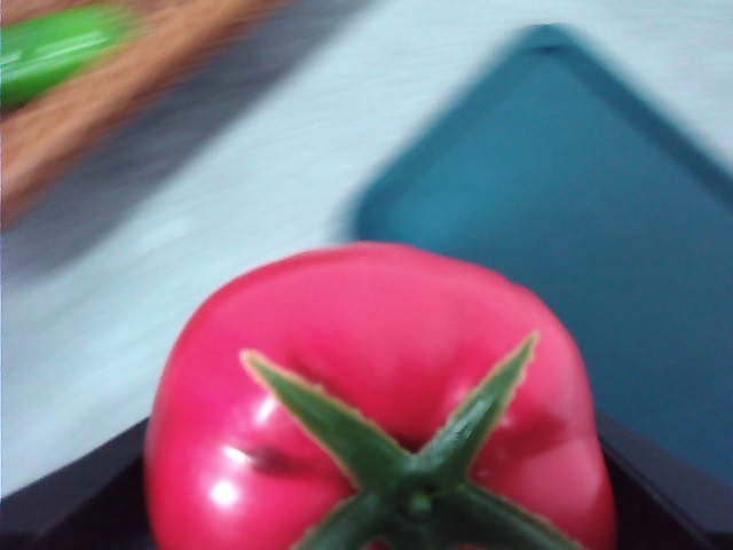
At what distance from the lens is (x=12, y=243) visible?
0.220m

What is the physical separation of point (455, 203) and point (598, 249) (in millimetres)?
69

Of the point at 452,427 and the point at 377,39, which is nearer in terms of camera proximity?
the point at 452,427

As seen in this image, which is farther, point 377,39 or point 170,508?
point 377,39

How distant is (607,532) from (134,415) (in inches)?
7.40

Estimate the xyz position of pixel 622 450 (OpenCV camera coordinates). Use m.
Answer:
(0.041, 0.030, 0.087)

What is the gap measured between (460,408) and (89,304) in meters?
0.194

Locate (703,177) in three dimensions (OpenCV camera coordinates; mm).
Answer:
(159, -47, 251)

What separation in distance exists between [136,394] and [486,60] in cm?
22.2

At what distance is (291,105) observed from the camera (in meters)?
0.245

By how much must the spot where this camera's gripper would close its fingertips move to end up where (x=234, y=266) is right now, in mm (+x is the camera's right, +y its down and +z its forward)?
(-63, -33, 103)

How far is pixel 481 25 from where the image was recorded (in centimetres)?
26.2

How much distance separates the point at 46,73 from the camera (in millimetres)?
194

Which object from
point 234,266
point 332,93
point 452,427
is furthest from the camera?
point 332,93

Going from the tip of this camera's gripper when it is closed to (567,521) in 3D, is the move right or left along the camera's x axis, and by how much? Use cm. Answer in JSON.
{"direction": "right", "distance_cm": 2.6}

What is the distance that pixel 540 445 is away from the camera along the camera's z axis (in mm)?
77

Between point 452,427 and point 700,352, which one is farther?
point 700,352

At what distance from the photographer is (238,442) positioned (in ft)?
0.238

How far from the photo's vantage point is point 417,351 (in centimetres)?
7.8

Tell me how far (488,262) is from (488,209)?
0.026m

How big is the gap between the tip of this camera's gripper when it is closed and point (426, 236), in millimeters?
120

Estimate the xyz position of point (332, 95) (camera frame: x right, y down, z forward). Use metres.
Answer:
(-0.021, -0.085, 0.247)

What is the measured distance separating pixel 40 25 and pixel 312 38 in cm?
11.4

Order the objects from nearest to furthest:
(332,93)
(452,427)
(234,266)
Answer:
(452,427) < (234,266) < (332,93)

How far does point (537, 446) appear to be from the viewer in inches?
3.01

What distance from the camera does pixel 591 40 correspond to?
10.41 inches

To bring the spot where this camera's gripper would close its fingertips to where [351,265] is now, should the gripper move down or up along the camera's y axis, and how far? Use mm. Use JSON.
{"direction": "up", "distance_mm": 31}
